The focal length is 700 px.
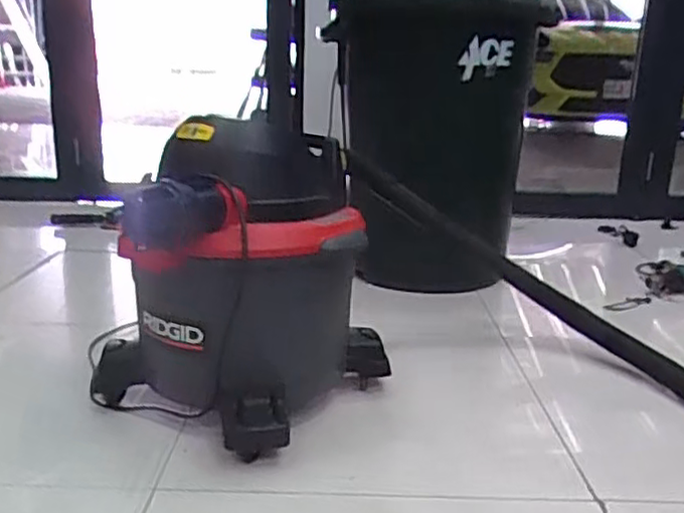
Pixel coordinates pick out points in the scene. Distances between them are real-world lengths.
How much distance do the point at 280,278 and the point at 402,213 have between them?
475mm

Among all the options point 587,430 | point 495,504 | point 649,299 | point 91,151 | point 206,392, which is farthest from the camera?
point 91,151

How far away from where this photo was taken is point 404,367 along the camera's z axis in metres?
1.337

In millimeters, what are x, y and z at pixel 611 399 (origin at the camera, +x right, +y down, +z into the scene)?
(478, 255, 1242)

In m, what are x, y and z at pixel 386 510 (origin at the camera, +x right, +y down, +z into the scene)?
(0.058, 0.329, 0.905)

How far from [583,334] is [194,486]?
81.7 centimetres

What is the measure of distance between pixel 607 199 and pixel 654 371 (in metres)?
1.438

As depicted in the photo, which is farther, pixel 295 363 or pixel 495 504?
pixel 295 363

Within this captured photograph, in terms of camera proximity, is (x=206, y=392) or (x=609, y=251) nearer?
(x=206, y=392)

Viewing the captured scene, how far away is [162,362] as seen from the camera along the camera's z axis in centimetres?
108.6

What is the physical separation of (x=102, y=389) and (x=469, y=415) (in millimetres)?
649

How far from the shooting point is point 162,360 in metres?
1.085

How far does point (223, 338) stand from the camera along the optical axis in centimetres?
102.5

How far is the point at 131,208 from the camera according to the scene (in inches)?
36.57

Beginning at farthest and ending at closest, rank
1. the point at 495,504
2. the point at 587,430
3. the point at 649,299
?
the point at 649,299
the point at 587,430
the point at 495,504

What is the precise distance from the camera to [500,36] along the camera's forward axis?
1.529 m

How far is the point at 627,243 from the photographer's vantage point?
230.8cm

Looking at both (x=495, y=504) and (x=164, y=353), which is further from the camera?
(x=164, y=353)

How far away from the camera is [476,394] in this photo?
133.8cm

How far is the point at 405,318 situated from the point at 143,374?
67.7 centimetres

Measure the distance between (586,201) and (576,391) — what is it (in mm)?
1472

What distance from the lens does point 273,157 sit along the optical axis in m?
1.157

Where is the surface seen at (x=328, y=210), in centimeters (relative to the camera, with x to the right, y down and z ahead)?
(-2.2, -7.3, 111.6)
